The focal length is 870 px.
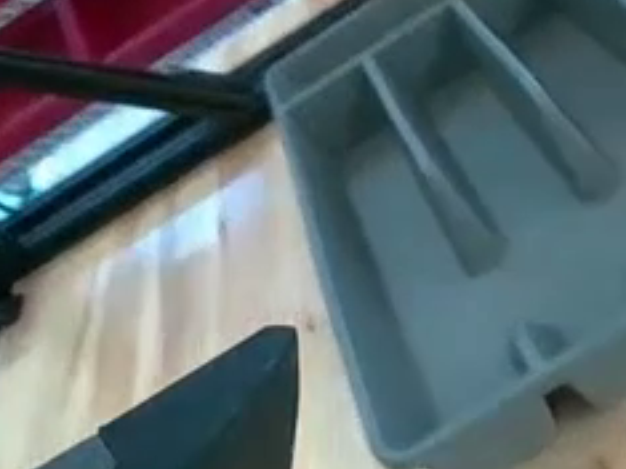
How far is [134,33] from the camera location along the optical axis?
241.0 cm

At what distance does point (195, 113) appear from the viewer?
1.993ft

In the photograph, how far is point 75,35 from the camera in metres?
2.386

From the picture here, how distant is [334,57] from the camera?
1.653 ft

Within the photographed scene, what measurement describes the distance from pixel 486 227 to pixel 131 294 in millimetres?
257

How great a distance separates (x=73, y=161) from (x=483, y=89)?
1.197ft

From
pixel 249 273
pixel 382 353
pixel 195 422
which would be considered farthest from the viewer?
pixel 249 273

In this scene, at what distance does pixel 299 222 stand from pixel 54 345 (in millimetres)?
186

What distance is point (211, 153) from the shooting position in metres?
0.619

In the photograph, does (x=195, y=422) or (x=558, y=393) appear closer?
(x=195, y=422)

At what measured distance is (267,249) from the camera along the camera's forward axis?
49.9 cm

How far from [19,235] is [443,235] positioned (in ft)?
1.241

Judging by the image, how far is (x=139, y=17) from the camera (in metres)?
2.418

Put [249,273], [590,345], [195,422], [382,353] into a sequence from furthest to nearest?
[249,273], [382,353], [590,345], [195,422]

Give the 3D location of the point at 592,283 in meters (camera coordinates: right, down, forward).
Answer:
(0.113, 0.020, 0.336)

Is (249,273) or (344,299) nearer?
(344,299)

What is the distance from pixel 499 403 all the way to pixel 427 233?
0.158 meters

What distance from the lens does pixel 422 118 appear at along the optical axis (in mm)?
478

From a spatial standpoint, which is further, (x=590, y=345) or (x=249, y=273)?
(x=249, y=273)

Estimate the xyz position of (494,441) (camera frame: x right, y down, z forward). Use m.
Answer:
(0.061, 0.069, 0.283)

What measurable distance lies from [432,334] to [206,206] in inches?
9.77

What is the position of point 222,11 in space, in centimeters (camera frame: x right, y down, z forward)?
(-23.7, -60.3, 237.0)

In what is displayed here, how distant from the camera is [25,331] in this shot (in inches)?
23.80
